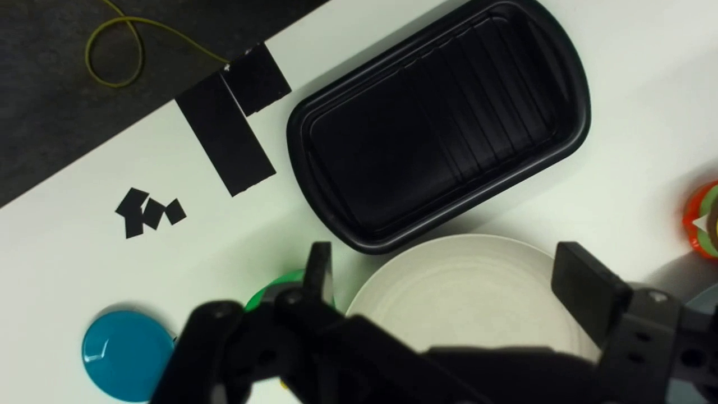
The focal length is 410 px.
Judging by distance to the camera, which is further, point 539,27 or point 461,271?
point 461,271

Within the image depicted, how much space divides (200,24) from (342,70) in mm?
981

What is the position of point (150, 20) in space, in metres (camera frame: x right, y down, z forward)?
(-0.597, -0.517, 1.170)

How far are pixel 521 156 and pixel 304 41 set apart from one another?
0.219m

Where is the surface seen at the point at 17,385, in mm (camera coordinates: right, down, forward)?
(-361, 192, 434)

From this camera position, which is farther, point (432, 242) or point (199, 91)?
point (199, 91)

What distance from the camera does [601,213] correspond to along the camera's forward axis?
382 mm

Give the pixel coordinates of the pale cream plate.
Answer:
(465, 298)

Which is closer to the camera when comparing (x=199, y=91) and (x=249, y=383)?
(x=249, y=383)

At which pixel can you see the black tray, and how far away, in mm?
[437, 118], 371 mm

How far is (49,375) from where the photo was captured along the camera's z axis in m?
0.430

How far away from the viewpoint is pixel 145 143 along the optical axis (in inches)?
15.31

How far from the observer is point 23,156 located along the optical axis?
1.251 meters

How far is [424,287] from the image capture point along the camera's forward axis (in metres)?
0.394

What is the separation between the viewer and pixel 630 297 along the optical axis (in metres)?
0.116

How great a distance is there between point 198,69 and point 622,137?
112.0 cm

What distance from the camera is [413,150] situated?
1.234ft

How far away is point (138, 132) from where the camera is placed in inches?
15.27

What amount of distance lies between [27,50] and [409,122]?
135.7 centimetres

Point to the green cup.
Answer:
(290, 276)
